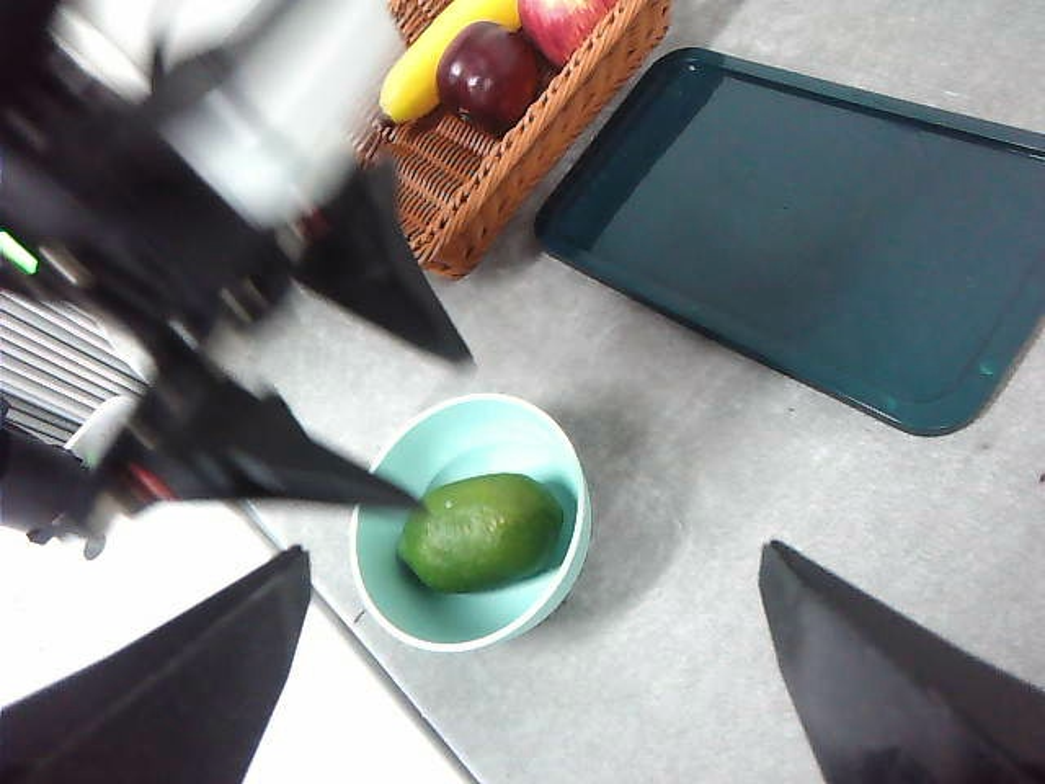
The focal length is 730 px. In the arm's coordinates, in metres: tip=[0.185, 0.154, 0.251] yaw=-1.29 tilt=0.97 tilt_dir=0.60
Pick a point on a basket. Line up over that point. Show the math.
Basket: at (466, 213)
Where the gripper would land: (766, 721)
Error right in the picture: about -0.114 m
Error up in the picture: about 0.257 m
Picture right, in the arm's axes = (cos(yaw), sin(yaw)) = (cos(-1.29), sin(-1.29)) = (0.277, -0.961)
Picture up, in the arm's axes = (-sin(yaw), cos(yaw)) = (0.961, 0.277)
Move = error right * picture right + error up * picture up = -0.114 * (0.277, -0.961) + 0.257 * (0.961, 0.277) = (0.215, 0.181) m
New position = tip + move = (0.185, 0.154) + (0.215, 0.181) = (0.400, 0.335) m
Distance to move = sqrt(0.215^2 + 0.181^2) = 0.281 m
Lined up to begin with (within 0.02 m)? 0.281 >= 0.02, so no
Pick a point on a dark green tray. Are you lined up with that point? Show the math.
Dark green tray: at (851, 236)
Where the gripper would land: (766, 721)
Error right in the picture: about 0.077 m
Error up in the picture: about 0.223 m
Picture right, in the arm's axes = (cos(yaw), sin(yaw)) = (cos(-1.29), sin(-1.29)) = (0.277, -0.961)
Picture up, in the arm's axes = (-sin(yaw), cos(yaw)) = (0.961, 0.277)
Move = error right * picture right + error up * picture up = 0.077 * (0.277, -0.961) + 0.223 * (0.961, 0.277) = (0.236, -0.012) m
New position = tip + move = (0.185, 0.154) + (0.236, -0.012) = (0.421, 0.142) m
Distance to move = sqrt(0.236^2 + (-0.012)^2) = 0.236 m
Lined up (within 0.02 m)? 0.236 >= 0.02, so no
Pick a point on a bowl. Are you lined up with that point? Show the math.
Bowl: at (466, 436)
Where the gripper would land: (766, 721)
Error right in the picture: about -0.126 m
Error up in the picture: about 0.136 m
Picture right, in the arm's axes = (cos(yaw), sin(yaw)) = (cos(-1.29), sin(-1.29)) = (0.277, -0.961)
Picture up, in the arm's axes = (-sin(yaw), cos(yaw)) = (0.961, 0.277)
Move = error right * picture right + error up * picture up = -0.126 * (0.277, -0.961) + 0.136 * (0.961, 0.277) = (0.096, 0.159) m
New position = tip + move = (0.185, 0.154) + (0.096, 0.159) = (0.281, 0.313) m
Distance to move = sqrt(0.096^2 + 0.159^2) = 0.186 m
Lined up (within 0.02 m)? 0.186 >= 0.02, so no
